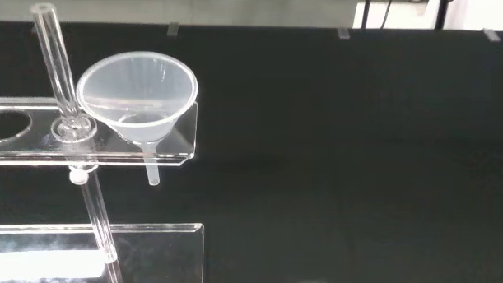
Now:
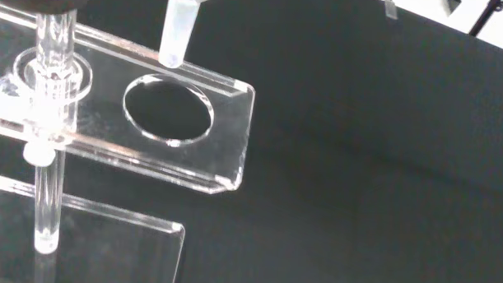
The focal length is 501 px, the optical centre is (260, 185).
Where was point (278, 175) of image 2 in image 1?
[270, 174]
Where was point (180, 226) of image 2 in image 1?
[200, 224]
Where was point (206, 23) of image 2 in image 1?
hidden
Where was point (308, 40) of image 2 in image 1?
[276, 74]
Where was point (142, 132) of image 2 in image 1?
[131, 142]
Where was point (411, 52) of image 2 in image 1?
[365, 56]
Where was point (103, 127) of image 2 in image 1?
[107, 146]
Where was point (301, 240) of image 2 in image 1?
[296, 214]
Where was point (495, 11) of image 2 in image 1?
[448, 2]
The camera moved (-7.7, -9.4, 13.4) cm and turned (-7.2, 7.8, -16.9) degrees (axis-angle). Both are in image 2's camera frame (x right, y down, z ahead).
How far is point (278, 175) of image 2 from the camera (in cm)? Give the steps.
Same point in image 1: (270, 174)
Lens distortion: small
With the camera's turn undone = (270, 174) rotated by (7.2, -7.8, 16.9) degrees = (214, 104)
Disparity in y = 104 − 175 = -71 px
Pixels from centre = 104 − 185 = -81 px
Depth = (focal length × move down − pixels from centre × move ahead) / disparity = (501 × (-9.4) − (-81) × 13.4) / (-71) = (-4709.4 − (-1085.4)) / (-71) = -3624 / (-71) = 51.0 cm
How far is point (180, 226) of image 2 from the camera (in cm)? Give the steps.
Same point in image 1: (200, 224)
Lens distortion: small
With the camera's turn undone = (200, 224) rotated by (7.2, -7.8, 16.9) degrees = (130, 132)
Disparity in y = 132 − 226 = -94 px
Pixels from centre = 132 − 185 = -53 px
Depth = (focal length × move down − pixels from centre × move ahead) / disparity = (501 × (-9.4) − (-53) × 13.4) / (-94) = (-4709.4 − (-710.2)) / (-94) = -3999.2 / (-94) = 42.5 cm
